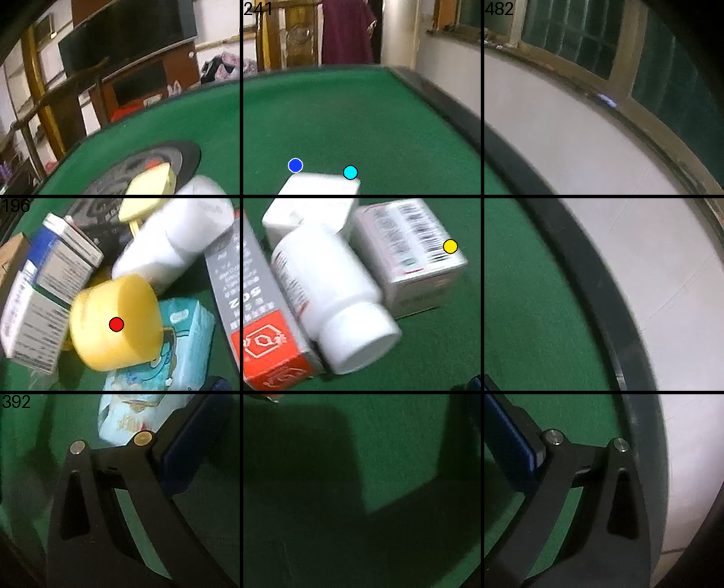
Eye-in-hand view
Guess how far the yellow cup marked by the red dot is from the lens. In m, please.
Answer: The distance between the camera and the yellow cup marked by the red dot comes out to 0.08 m.
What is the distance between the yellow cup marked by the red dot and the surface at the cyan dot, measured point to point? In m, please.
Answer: distance from the yellow cup marked by the red dot to the surface at the cyan dot is roughly 0.19 m
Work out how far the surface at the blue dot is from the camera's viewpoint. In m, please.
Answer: From where the picture was taken, the surface at the blue dot is about 0.21 m away.
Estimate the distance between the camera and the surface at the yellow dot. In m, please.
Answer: The z-distance from the camera to the surface at the yellow dot is 0.11 m.
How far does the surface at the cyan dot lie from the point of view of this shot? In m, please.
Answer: The surface at the cyan dot has a depth from the camera of 0.21 m.
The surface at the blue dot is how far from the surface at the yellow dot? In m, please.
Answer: The surface at the yellow dot and the surface at the blue dot sit about 0.16 m from each other.
